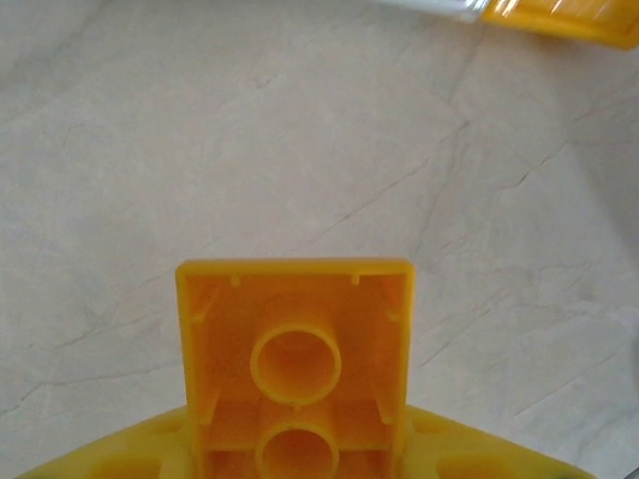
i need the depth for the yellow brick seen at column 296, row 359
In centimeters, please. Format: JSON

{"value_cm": 7.0}

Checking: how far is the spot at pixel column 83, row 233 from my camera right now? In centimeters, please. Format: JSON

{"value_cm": 20.3}

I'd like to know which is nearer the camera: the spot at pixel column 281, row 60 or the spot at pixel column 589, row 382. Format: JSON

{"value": "spot at pixel column 281, row 60"}

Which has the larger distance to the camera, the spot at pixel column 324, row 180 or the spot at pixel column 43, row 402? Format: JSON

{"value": "spot at pixel column 324, row 180"}

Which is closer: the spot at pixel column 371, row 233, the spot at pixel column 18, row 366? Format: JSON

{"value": "spot at pixel column 18, row 366"}

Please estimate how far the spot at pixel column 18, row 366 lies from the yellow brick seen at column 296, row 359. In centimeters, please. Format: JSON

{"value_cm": 17.9}

